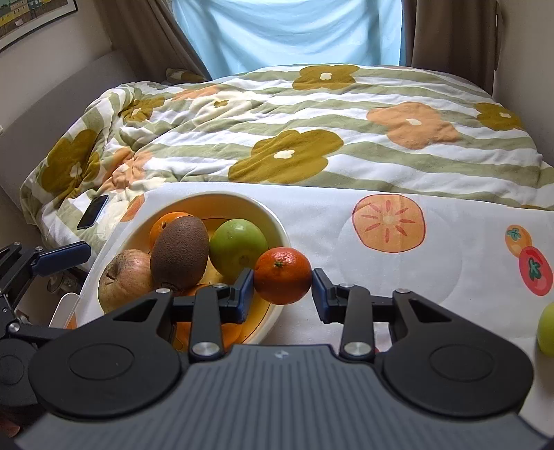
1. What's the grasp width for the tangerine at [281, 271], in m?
0.030
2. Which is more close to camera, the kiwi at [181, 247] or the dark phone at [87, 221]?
kiwi
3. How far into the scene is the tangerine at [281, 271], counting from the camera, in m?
0.130
